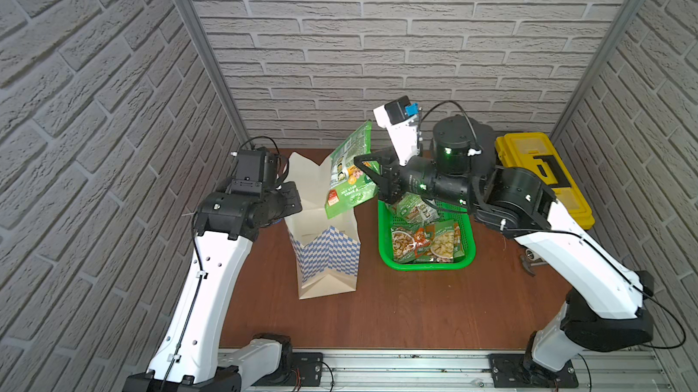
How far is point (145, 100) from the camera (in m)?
0.71
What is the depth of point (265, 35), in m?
0.92
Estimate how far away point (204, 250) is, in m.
0.42
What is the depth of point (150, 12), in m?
0.73
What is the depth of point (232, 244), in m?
0.43
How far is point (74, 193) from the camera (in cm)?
54.9
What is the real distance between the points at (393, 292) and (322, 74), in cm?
71.1
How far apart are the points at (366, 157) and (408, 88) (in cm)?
63.2
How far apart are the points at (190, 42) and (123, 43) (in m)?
0.27
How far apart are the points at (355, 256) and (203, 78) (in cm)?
73.8
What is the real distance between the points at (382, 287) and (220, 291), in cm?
54.9
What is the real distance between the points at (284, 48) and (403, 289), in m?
0.80
